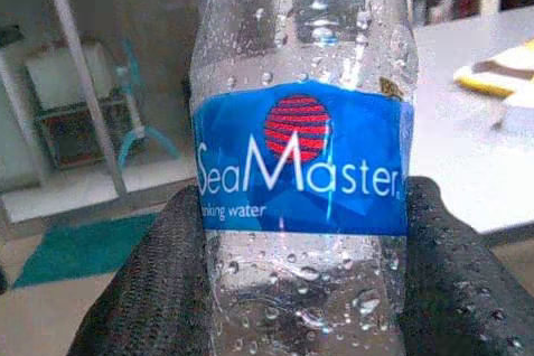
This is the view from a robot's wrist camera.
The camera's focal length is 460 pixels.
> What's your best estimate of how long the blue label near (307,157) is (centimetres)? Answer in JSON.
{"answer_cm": 3.9}
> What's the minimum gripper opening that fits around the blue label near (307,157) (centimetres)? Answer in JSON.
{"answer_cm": 2.5}
